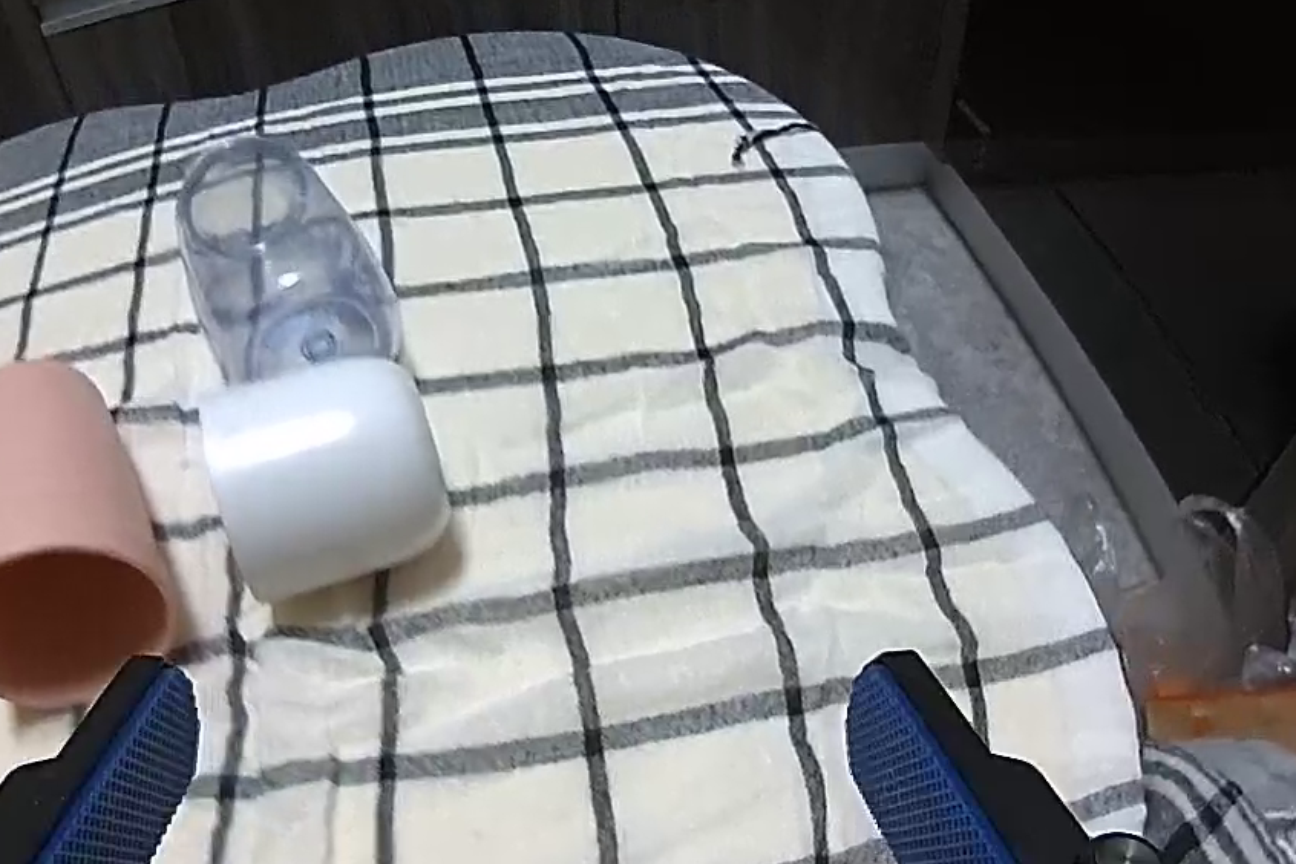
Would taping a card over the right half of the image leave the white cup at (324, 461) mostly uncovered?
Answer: yes
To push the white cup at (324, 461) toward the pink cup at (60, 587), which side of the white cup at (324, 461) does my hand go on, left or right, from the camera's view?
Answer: right
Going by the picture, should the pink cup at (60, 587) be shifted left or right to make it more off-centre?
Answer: left
